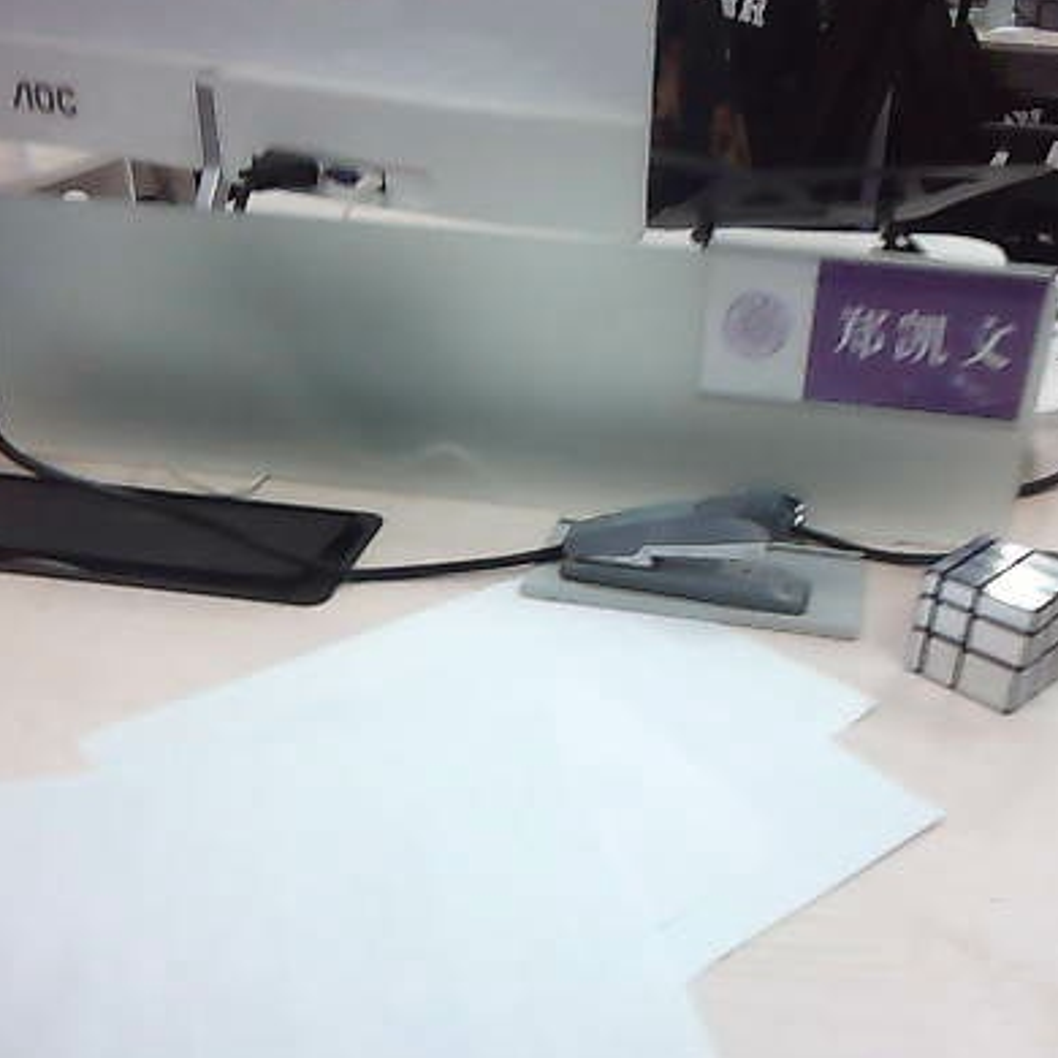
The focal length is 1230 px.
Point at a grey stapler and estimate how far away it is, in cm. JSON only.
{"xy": [698, 552], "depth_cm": 65.9}
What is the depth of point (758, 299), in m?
0.671
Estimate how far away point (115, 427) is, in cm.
78.6
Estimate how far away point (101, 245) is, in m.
0.726
